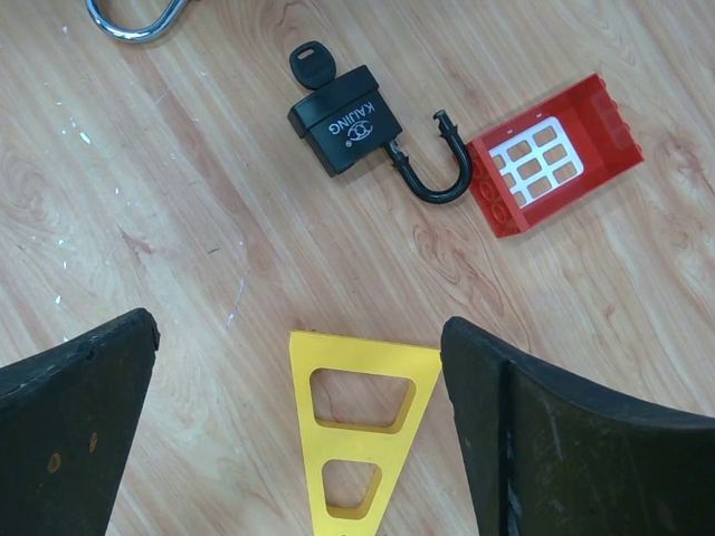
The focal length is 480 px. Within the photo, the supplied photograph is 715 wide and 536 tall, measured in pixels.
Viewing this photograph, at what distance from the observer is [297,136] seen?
307 millimetres

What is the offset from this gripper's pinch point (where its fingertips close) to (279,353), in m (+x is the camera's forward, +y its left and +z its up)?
(0.149, 0.030, -0.036)

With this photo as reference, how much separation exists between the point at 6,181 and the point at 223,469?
0.220 metres

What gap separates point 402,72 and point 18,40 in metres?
0.244

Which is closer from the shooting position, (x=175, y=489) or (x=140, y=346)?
(x=140, y=346)

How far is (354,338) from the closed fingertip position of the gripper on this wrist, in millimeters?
148

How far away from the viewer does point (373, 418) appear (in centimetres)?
30.6

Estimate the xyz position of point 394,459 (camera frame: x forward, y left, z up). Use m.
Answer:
(0.292, -0.022, -0.115)

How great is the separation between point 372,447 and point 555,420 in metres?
0.228

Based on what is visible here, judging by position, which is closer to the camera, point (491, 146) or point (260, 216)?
point (260, 216)

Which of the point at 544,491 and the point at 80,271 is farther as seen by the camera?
the point at 80,271

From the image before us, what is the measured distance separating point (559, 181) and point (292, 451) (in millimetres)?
252

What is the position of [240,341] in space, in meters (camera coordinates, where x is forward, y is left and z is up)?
(0.293, 0.073, -0.045)

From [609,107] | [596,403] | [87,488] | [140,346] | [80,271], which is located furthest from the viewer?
[609,107]

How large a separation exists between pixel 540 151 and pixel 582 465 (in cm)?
30.0

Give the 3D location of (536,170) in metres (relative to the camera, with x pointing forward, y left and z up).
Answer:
(0.335, -0.121, 0.066)

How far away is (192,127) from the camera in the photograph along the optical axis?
29.4 centimetres

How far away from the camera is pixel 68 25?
28.2 cm

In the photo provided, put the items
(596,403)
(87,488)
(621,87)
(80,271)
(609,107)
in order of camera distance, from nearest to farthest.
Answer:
(596,403) < (87,488) < (80,271) < (609,107) < (621,87)

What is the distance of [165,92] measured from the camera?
0.292 m

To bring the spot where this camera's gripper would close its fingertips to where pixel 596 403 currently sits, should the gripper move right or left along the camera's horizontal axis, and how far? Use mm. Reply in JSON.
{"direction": "right", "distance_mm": 58}

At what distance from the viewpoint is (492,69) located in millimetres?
335

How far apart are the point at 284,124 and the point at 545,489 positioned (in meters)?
0.269

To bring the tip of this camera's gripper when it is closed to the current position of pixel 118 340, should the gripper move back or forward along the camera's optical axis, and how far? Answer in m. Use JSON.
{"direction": "back", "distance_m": 0.031}

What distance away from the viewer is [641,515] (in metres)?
0.062

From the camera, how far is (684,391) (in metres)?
0.350

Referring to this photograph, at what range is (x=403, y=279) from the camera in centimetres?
31.6
